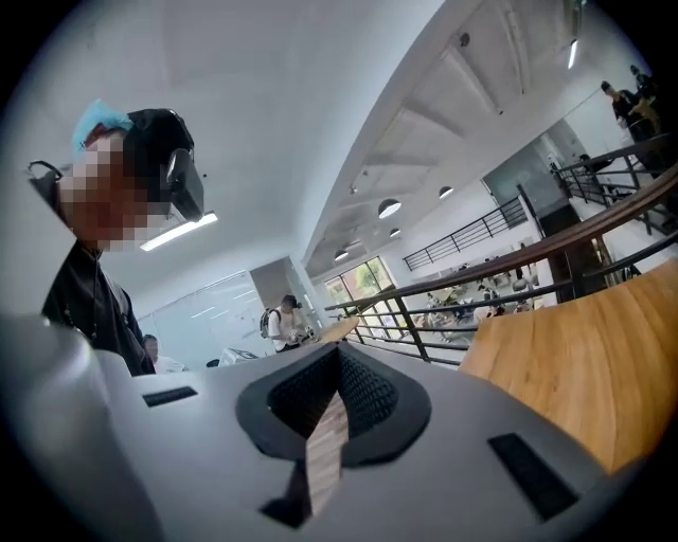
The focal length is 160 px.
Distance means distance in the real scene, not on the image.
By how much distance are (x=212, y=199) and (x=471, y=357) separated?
11.094 ft

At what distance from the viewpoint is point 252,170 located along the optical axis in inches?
81.94

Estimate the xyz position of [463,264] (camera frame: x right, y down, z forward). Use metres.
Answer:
(4.569, -0.069, 5.101)

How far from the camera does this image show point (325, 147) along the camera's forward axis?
1.180 metres

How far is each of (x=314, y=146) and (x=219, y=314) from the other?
8.840ft

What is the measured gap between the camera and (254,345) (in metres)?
2.176

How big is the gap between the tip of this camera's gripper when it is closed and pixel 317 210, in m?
1.751

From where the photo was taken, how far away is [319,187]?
1.501 m

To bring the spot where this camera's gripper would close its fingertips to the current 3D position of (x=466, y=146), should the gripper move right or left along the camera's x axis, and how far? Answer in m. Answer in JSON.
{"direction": "right", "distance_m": 3.769}

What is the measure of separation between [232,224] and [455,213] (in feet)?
21.722

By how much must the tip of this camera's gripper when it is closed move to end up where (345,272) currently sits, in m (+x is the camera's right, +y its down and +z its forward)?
(0.245, 0.221, 6.527)

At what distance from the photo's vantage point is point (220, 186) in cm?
200.3

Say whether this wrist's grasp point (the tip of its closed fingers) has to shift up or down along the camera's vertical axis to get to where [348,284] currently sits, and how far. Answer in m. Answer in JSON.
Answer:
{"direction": "down", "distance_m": 0.697}

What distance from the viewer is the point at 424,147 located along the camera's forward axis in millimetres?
3267

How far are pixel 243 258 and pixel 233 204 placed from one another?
38.83 inches

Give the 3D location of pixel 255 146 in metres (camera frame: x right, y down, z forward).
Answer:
(-1.154, -1.637, 1.749)

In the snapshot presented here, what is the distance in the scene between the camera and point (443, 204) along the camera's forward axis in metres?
5.145

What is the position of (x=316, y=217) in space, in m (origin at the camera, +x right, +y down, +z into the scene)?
(-0.276, -0.561, 1.799)

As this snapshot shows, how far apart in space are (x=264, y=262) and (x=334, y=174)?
6.873 ft

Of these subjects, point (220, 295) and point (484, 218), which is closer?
point (220, 295)

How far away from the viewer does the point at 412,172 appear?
413.0cm

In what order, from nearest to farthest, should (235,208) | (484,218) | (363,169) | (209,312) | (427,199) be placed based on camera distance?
(209,312)
(235,208)
(363,169)
(484,218)
(427,199)

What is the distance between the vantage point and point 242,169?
6.458 ft

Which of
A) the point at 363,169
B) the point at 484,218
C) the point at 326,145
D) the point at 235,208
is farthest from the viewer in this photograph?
the point at 484,218

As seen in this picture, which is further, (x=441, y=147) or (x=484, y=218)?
(x=484, y=218)

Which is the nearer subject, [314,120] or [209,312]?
[314,120]

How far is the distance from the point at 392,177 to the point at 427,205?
2.545 m
